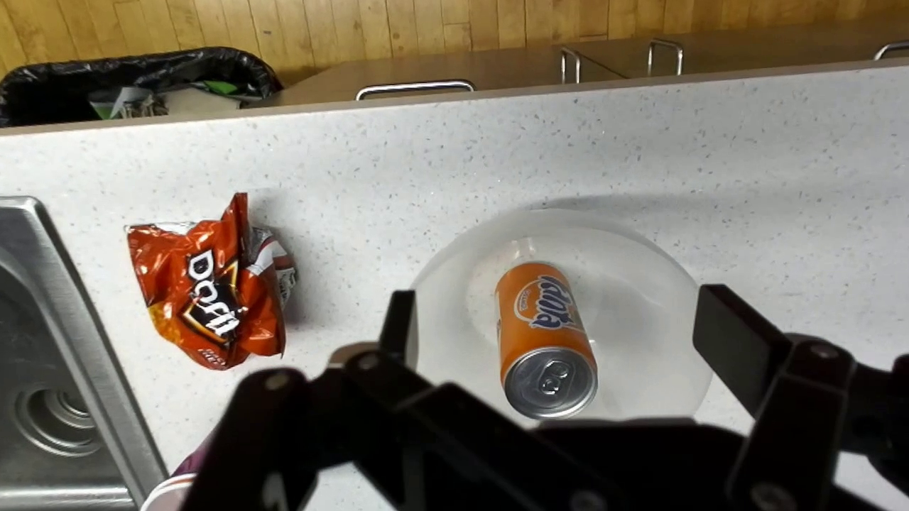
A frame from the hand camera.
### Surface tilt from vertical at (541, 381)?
87°

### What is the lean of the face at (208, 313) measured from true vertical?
69°

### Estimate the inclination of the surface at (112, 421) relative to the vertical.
87°

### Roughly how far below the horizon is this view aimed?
64°

